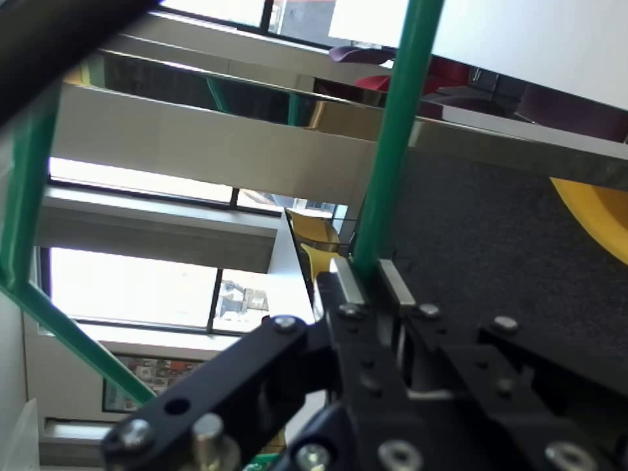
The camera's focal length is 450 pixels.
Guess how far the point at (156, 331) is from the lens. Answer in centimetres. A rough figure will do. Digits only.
444
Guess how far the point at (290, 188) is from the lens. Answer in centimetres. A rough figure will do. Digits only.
375
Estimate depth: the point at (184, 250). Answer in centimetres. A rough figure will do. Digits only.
376
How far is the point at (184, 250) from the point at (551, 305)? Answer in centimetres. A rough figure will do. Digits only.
278
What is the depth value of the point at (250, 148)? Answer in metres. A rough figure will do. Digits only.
3.52
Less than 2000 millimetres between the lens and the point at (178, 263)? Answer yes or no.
no
